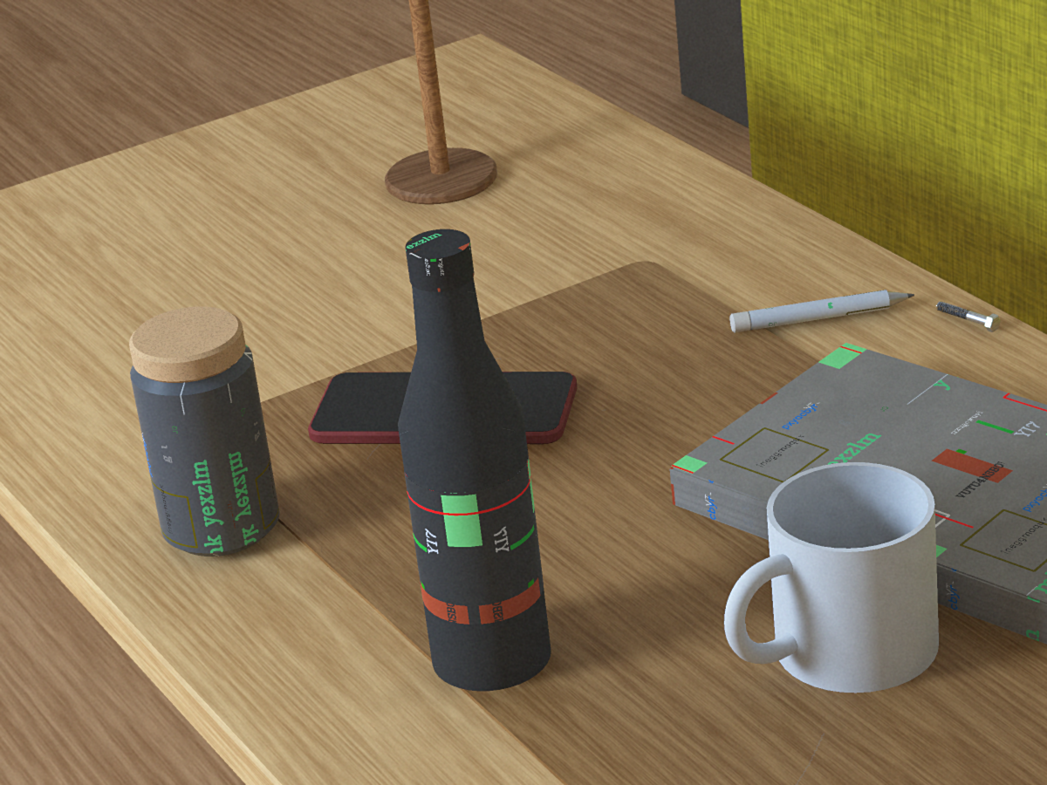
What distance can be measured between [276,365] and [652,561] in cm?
33.6

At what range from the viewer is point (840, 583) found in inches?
48.98

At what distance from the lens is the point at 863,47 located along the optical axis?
207.0cm

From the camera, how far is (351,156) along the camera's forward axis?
6.180 feet

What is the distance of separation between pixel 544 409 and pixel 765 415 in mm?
136

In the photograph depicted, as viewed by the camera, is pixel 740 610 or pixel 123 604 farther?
pixel 123 604

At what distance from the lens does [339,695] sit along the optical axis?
51.93 inches

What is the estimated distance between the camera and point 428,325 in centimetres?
122.4

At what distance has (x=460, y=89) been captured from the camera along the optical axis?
1969 millimetres

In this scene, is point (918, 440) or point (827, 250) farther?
point (827, 250)

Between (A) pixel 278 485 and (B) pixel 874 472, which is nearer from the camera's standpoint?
(B) pixel 874 472

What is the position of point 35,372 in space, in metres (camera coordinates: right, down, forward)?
(-0.303, -0.013, 1.649)

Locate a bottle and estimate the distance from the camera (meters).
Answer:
[468,483], 1.247 meters

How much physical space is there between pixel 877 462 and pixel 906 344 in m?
0.178

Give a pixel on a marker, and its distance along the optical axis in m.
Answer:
(816,310), 1.593 m

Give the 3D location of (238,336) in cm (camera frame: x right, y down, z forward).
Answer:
(-14.9, -2.9, 139.3)

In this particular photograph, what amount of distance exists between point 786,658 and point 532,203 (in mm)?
571

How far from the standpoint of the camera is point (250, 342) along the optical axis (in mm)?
1654

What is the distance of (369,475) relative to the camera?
1.495 metres
